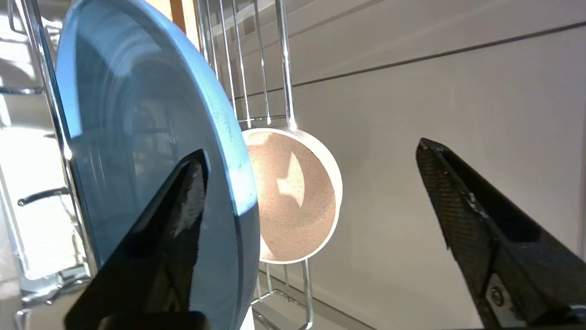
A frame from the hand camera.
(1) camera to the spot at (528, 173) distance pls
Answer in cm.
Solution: around 25.5 centimetres
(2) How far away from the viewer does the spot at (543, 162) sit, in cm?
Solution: around 24.7 centimetres
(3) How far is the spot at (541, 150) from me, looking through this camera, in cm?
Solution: around 24.7 centimetres
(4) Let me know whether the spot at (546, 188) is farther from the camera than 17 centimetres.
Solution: yes
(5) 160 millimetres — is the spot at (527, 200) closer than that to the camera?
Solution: no
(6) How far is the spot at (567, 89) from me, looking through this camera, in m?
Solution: around 0.232 metres
